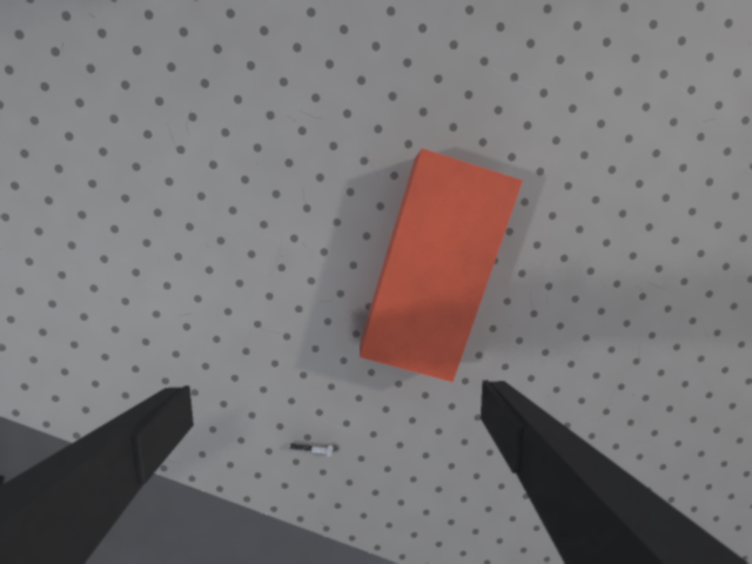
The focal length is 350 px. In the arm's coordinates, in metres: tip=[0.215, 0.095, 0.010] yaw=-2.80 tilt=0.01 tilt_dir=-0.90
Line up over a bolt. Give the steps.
Bolt: at (313, 448)
Going straight down, the gripper lands at: (348, 334)
Error right in the image ≈ -0.024 m
Error up in the image ≈ -0.072 m
Image right, in the arm's axes = (cos(yaw), sin(yaw)) = (cos(-2.80), sin(-2.80)) = (-0.942, -0.335)
Image up, in the arm's axes = (-sin(yaw), cos(yaw)) = (0.335, -0.942)
Move = error right × image right + error up × image up = -0.024 × (-0.942, -0.335) + (-0.072) × (0.335, -0.942) = (-0.002, 0.076) m
New position = tip + move = (0.215, 0.095) + (-0.002, 0.076) = (0.213, 0.171) m
Length of the move = √((-0.002)² + 0.076²) = 0.076 m
Lined up already (within 0.02 m)? 0.076 ≥ 0.02, so no
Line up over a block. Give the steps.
Block: at (437, 264)
Going straight down, the gripper lands at: (348, 334)
Error right in the image ≈ 0.048 m
Error up in the image ≈ 0.045 m
Image right, in the arm's axes = (cos(yaw), sin(yaw)) = (cos(-2.80), sin(-2.80)) = (-0.942, -0.335)
Image up, in the arm's axes = (-sin(yaw), cos(yaw)) = (0.335, -0.942)
Move = error right × image right + error up × image up = 0.048 × (-0.942, -0.335) + 0.045 × (0.335, -0.942) = (-0.030, -0.058) m
New position = tip + move = (0.215, 0.095) + (-0.030, -0.058) = (0.185, 0.037) m
Length of the move = √((-0.030)² + (-0.058)²) = 0.065 m
Lined up already (within 0.02 m)? 0.065 ≥ 0.02, so no
